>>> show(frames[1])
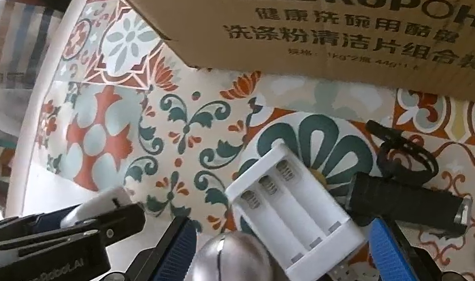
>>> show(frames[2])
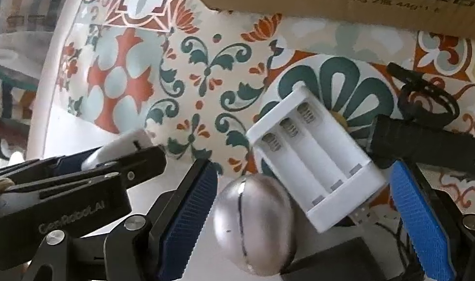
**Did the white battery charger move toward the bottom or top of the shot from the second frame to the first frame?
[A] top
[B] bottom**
[B] bottom

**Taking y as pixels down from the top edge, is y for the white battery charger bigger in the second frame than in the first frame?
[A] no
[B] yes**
[A] no

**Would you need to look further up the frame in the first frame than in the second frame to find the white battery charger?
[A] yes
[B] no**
[B] no

